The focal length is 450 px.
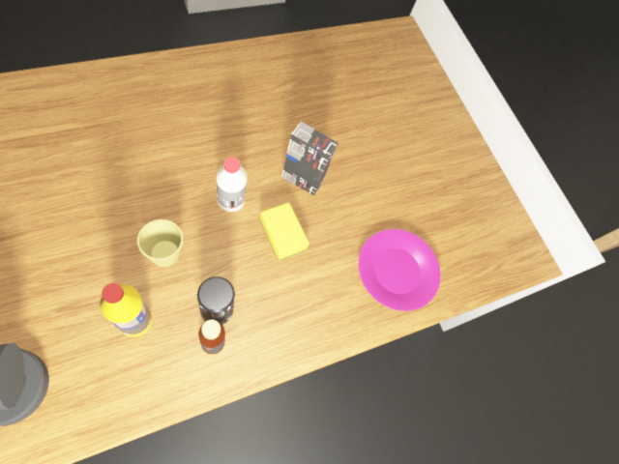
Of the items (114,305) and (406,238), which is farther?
(406,238)

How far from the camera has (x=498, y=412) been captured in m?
1.582

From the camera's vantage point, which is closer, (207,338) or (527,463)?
(207,338)

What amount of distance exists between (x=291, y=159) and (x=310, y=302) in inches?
12.12

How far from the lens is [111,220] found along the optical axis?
93.2 cm

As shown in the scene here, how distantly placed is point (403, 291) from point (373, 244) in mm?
123

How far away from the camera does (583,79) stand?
2.368m

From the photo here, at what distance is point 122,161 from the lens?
99.0cm

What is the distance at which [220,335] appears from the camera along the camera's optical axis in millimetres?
773

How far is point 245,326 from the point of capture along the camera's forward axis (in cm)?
89.4

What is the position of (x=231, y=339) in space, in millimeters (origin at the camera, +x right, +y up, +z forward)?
(-154, -213, 879)

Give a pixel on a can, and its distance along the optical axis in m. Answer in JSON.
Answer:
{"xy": [216, 300], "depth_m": 0.782}

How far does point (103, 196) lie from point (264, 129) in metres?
0.398

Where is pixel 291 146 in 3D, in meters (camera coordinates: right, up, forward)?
(-0.037, 0.178, 0.925)

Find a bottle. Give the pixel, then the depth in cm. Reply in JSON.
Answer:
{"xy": [212, 336], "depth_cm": 74.8}

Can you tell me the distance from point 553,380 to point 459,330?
39.3 centimetres

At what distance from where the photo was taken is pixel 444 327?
1.653 meters

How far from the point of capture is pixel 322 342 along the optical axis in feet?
2.979

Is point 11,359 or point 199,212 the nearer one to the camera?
point 11,359
